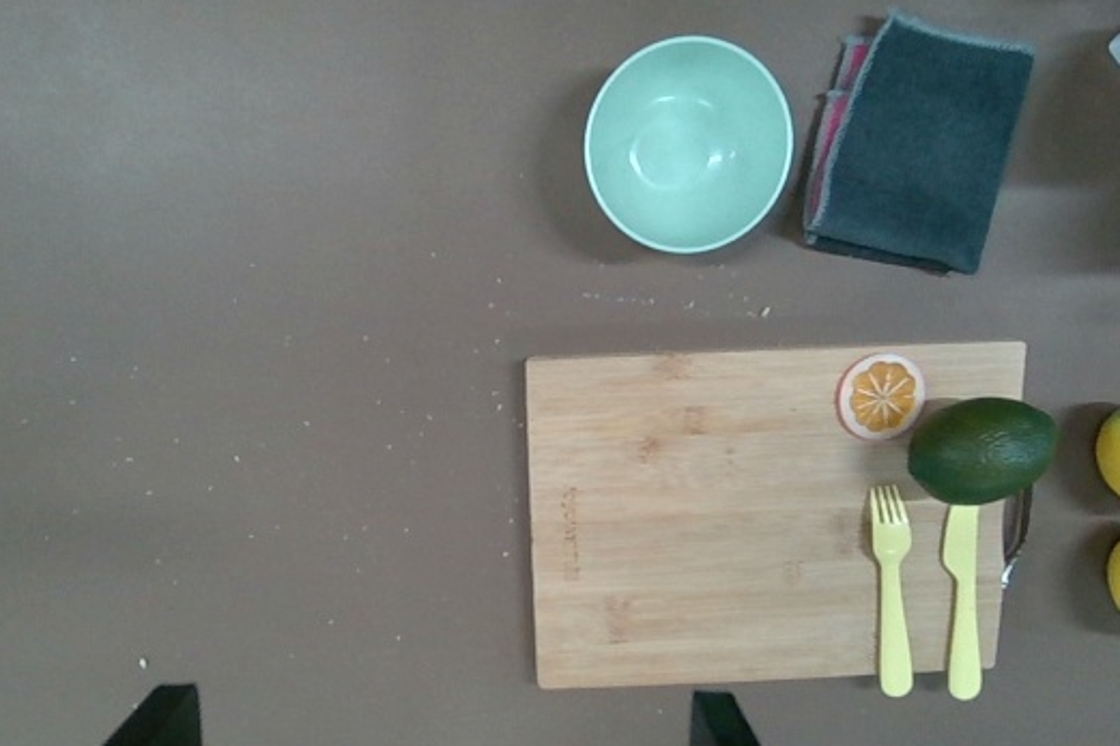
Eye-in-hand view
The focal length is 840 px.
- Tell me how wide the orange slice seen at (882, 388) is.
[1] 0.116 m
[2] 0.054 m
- [2] 0.054 m
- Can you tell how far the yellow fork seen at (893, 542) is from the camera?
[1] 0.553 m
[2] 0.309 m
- [1] 0.553 m
